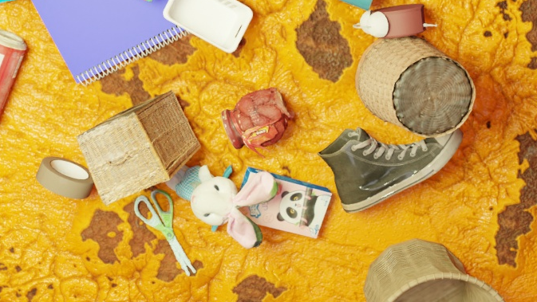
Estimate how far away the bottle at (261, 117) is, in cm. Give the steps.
Edge pixels: (230, 141), (284, 101)
Physical span parallel to the image plane ≈ 11.0 cm
Span in pixels = √((284 − 230)² + (141 − 101)²) = 67 px
Focal length ≈ 730 px
Distance from the camera = focal length × physical span / span in pixels = 730 × 11.0 / 67 = 119.9 cm
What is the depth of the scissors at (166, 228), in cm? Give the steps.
Edge pixels: (135, 200), (196, 272)
Physical span parallel to the image plane ≈ 16.7 cm
Span in pixels = √((196 − 135)² + (272 − 200)²) = 94 px
Distance from the camera = focal length × physical span / span in pixels = 730 × 16.7 / 94 = 129.7 cm
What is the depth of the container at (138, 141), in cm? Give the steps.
Edge pixels: (88, 170), (190, 125)
Physical span parallel to the image plane ≈ 17.6 cm
Span in pixels = √((190 − 88)² + (170 − 125)²) = 111 px
Distance from the camera = focal length × physical span / span in pixels = 730 × 17.6 / 111 = 115.7 cm
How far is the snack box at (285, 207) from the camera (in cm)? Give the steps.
Edge pixels: (247, 207), (321, 227)
Physical span parallel to the image plane ≈ 13.0 cm
Span in pixels = √((321 − 247)² + (227 − 207)²) = 77 px
Distance from the camera = focal length × physical span / span in pixels = 730 × 13.0 / 77 = 123.2 cm
